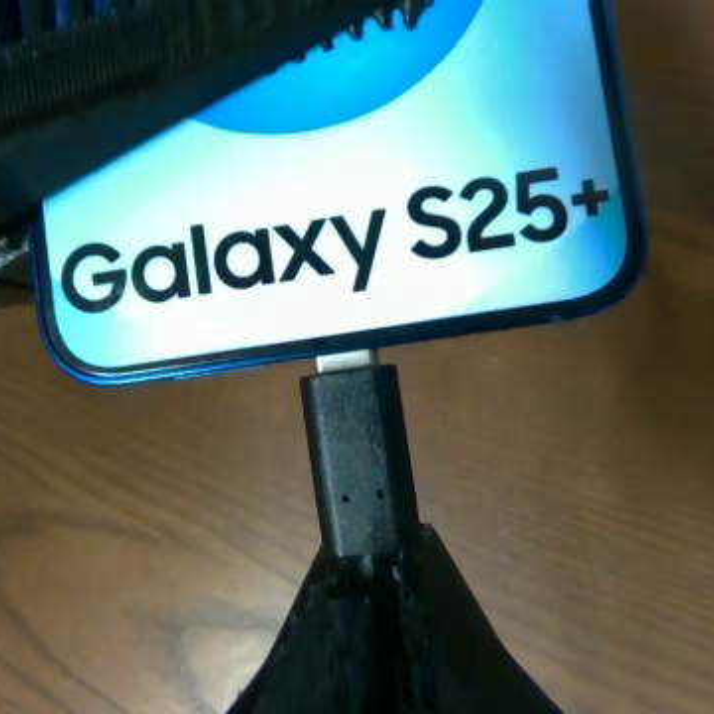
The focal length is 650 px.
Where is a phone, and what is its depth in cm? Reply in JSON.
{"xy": [391, 205], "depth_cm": 7.7}
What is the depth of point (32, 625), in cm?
30.5
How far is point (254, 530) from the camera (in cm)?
29.4
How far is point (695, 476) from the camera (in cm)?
26.2
